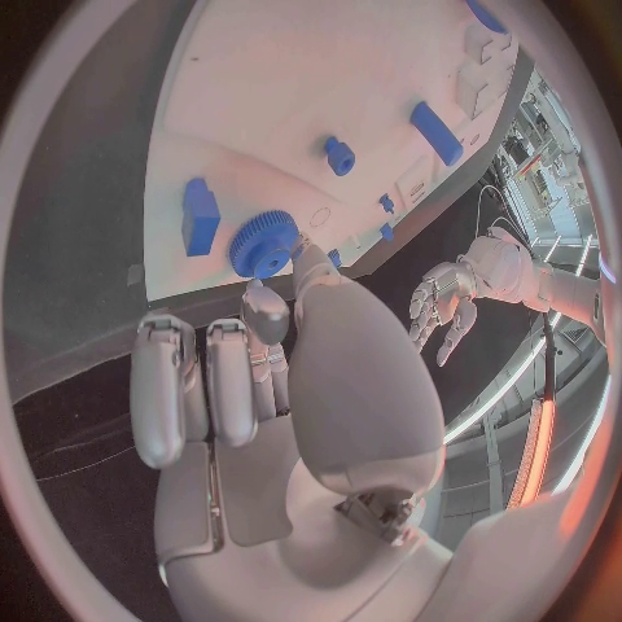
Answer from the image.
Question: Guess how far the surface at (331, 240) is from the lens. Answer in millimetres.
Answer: Around 240 millimetres.

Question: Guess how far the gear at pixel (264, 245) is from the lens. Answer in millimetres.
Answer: Around 136 millimetres.

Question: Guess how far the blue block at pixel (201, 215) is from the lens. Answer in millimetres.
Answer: Around 62 millimetres.

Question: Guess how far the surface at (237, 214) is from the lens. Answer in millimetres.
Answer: Around 116 millimetres.

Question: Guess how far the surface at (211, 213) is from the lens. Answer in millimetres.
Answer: Around 65 millimetres.

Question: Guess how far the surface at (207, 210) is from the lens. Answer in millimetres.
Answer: Around 65 millimetres.

